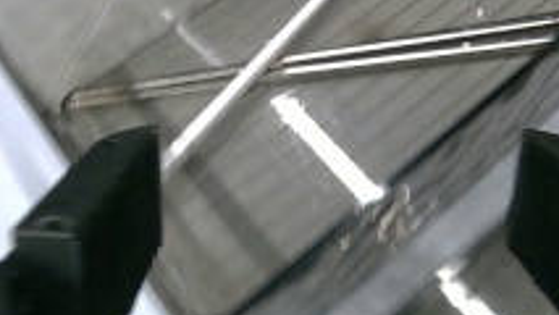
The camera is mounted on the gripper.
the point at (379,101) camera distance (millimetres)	243
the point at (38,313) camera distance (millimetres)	68
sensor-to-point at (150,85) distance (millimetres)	259
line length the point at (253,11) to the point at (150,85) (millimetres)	62
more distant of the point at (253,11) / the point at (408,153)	point at (253,11)
